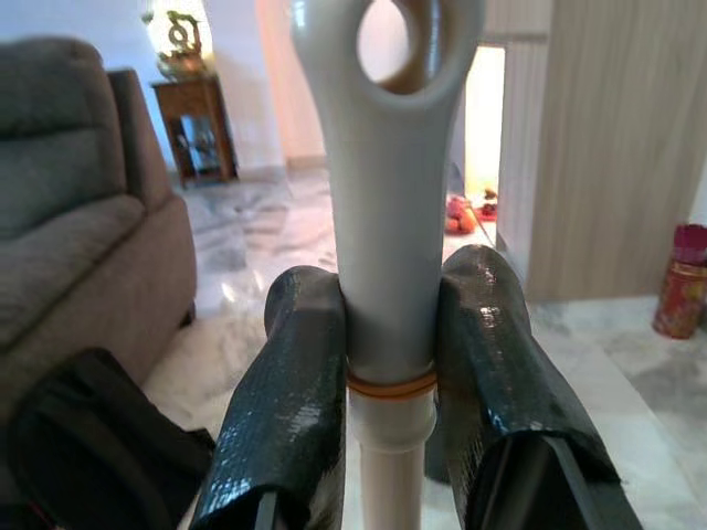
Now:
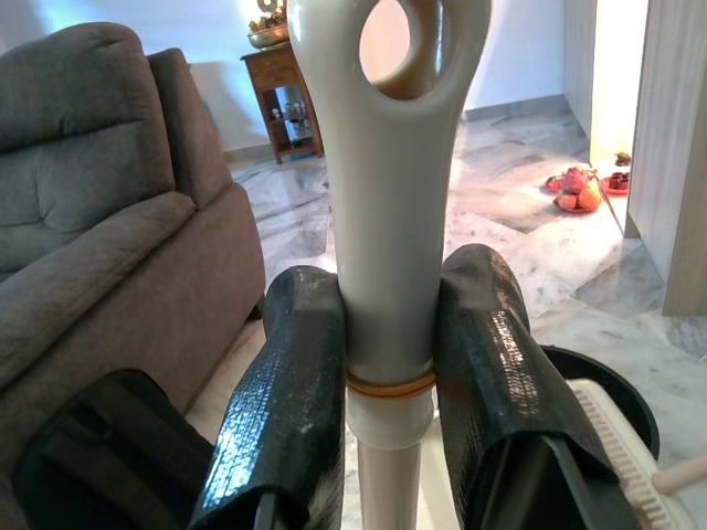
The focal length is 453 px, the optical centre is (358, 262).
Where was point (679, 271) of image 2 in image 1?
[535, 267]
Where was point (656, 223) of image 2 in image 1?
[518, 235]
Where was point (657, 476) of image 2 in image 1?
hidden
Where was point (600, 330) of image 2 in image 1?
hidden
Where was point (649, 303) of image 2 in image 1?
hidden
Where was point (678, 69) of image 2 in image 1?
[527, 124]
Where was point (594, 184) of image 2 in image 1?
[470, 212]
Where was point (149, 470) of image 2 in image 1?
[124, 437]
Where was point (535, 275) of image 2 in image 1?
hidden
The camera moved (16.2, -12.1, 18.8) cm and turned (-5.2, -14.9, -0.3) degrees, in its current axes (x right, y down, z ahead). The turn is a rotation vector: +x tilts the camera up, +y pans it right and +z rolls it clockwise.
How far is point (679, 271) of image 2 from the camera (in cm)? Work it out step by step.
Same point in image 1: (535, 267)
Lens distortion: small
Corrected for the turn = (535, 267) rotated by (5.2, 14.9, 0.3) degrees = (691, 225)
Shift in y = 225 - 271 = -46 px
Pixels from centre = 225 - 262 = -37 px
Depth = (focal length * move down - pixels from centre * move ahead) / shift = (453 * (-12.1) - (-37) * 18.8) / (-46) = (-5481.3 - (-695.6)) / (-46) = -4785.7 / (-46) = 104.0 cm
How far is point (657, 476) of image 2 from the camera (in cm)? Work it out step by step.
Same point in image 1: hidden, so can't triangulate
Depth ~ 42.3 cm
